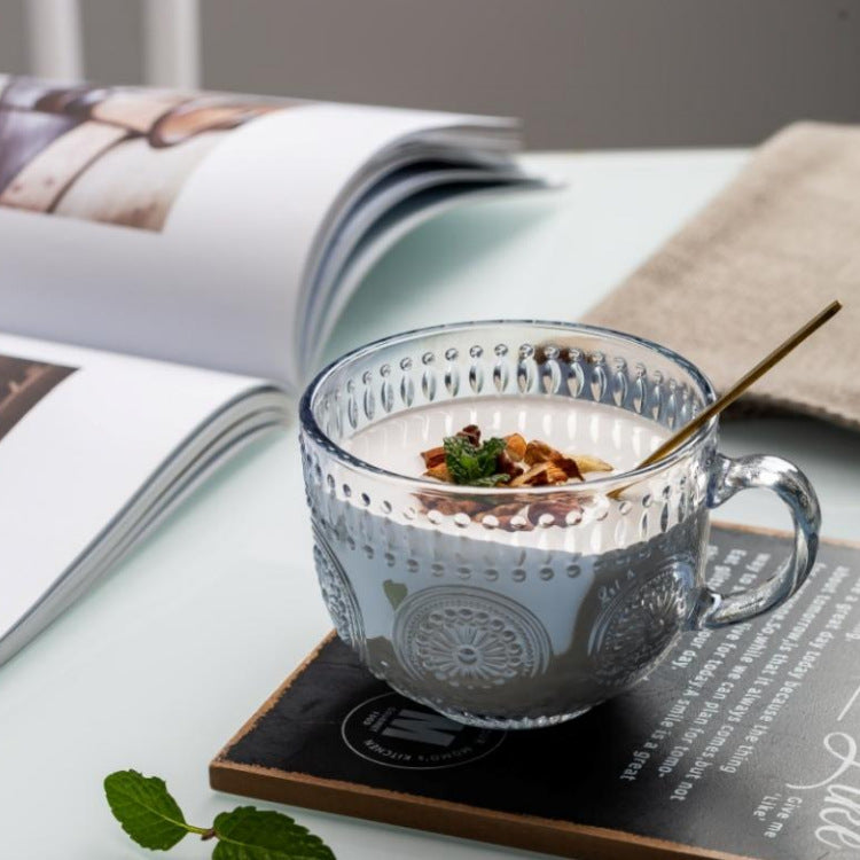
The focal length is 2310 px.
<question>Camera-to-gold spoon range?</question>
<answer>around 58.2 cm</answer>
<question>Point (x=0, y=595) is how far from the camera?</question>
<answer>around 67.1 cm</answer>
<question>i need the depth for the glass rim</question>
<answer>around 54.7 cm</answer>
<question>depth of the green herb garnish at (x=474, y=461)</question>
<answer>around 59.6 cm</answer>
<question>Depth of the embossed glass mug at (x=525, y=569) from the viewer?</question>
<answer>around 55.5 cm</answer>
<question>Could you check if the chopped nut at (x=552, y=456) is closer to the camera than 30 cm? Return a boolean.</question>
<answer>false</answer>
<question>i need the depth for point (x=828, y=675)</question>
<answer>around 62.5 cm</answer>
